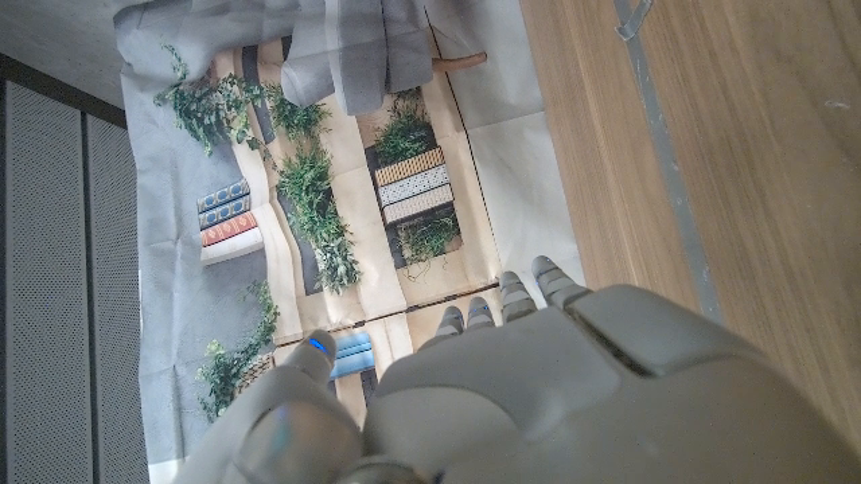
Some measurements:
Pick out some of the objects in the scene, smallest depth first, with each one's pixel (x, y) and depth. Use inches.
1. gray tape strip: [692, 242], 8.4 in
2. gray tape strip: [628, 28], 9.2 in
3. gray perforated panel: [112, 170], 48.1 in

